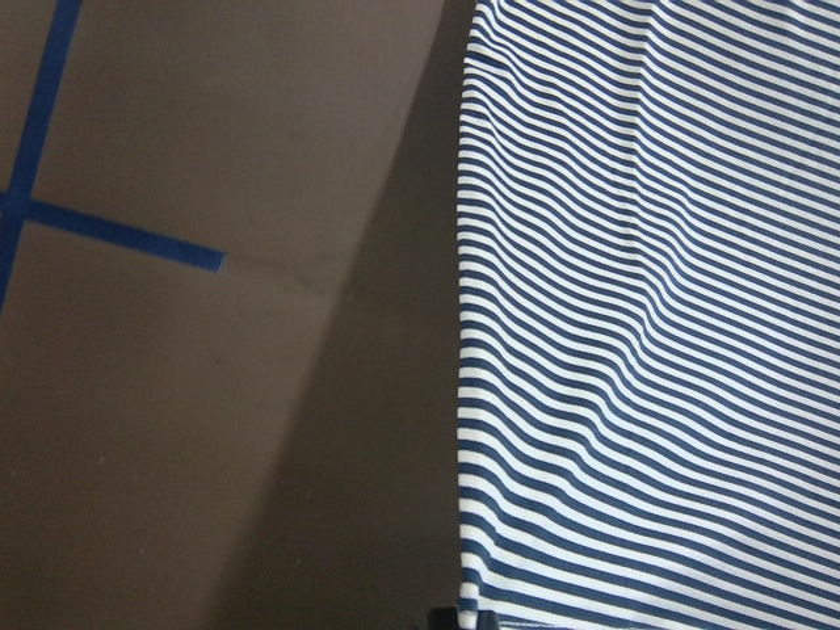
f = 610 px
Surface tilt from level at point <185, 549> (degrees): 0
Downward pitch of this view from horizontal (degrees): 85
